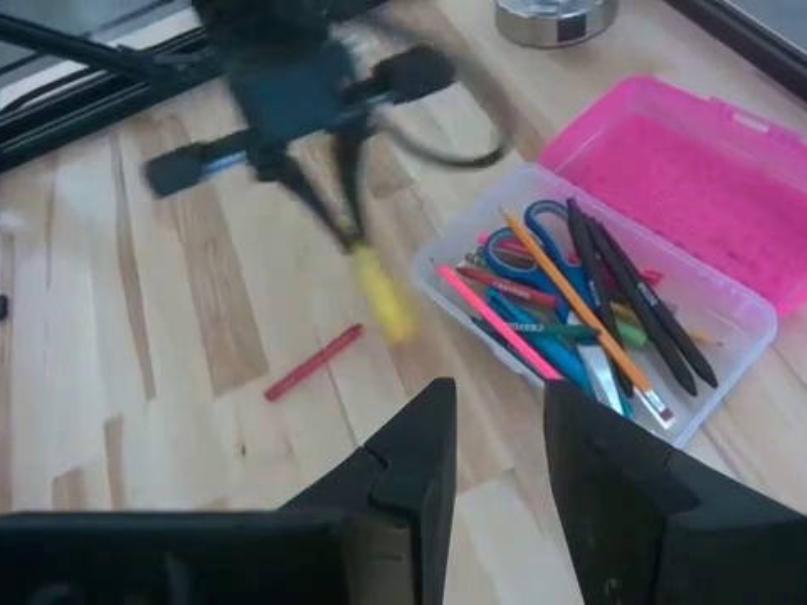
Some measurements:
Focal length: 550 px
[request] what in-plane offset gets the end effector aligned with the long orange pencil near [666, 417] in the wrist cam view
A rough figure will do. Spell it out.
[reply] one hundred twenty-three millimetres to the right, one hundred twenty-six millimetres down
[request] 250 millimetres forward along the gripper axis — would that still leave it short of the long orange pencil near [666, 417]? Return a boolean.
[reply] false
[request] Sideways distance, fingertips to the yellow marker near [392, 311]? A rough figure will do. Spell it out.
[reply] fifty-five millimetres to the left
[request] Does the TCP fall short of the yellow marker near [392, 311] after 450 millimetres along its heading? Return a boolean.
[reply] false
